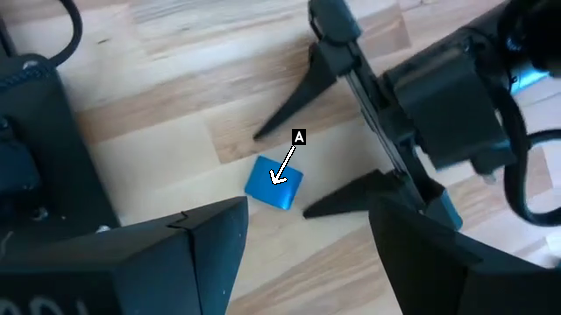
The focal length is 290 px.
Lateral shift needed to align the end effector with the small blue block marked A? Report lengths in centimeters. left by 1.7 centimetres
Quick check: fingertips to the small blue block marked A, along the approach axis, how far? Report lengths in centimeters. ~9.6 centimetres
